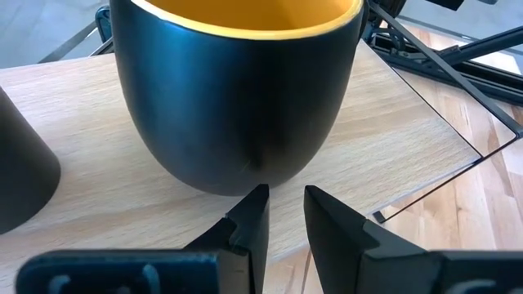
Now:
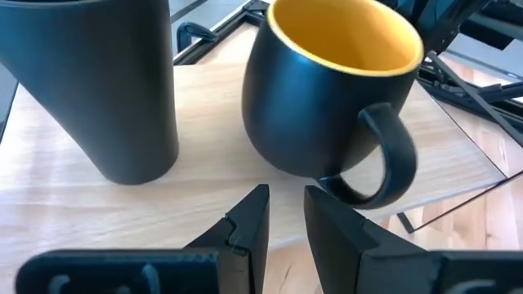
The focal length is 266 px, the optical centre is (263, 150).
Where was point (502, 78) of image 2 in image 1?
[458, 40]
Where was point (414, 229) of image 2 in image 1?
[386, 218]
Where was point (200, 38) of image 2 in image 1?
hidden
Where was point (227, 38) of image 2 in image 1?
hidden
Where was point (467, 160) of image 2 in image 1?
[437, 140]
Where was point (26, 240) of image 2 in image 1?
out of view
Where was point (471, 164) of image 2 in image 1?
[442, 144]
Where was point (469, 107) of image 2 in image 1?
[429, 73]
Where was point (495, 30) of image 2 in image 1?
out of view
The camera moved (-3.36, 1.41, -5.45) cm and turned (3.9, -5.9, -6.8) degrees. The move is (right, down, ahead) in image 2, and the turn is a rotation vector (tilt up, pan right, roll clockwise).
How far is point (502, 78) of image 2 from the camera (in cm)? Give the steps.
Same point in image 1: (458, 40)
Lens distortion: small
Without the rotation = (458, 40) rotated by (-3.9, 5.9, 6.8) degrees = (510, 79)
Parallax in x = 510 - 502 = 8 px, too small to triangulate
Depth: about 61.7 cm
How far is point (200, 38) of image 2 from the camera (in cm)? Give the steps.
Same point in image 1: hidden, so can't triangulate
Depth: about 52.2 cm
